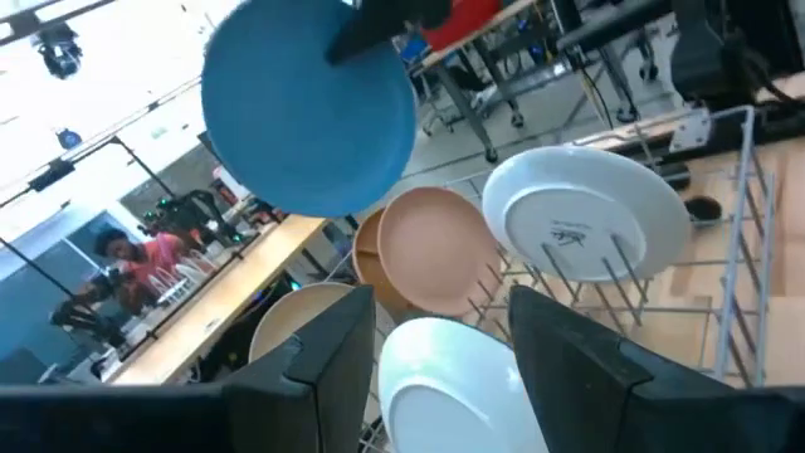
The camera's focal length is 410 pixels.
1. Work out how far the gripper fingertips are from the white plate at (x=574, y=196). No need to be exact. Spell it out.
thirty-one centimetres
